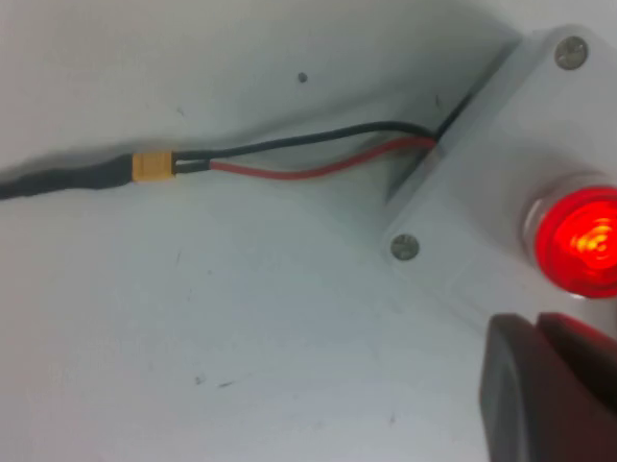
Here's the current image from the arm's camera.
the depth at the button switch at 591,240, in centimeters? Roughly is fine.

around 14 centimeters

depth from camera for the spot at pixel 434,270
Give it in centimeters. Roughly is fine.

around 16 centimeters

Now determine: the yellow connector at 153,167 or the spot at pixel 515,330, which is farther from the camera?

the yellow connector at 153,167

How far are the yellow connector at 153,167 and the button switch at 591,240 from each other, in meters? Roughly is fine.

around 0.15 meters

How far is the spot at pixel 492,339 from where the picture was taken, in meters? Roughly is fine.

around 0.11 meters

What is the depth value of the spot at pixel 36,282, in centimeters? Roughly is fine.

around 26 centimeters

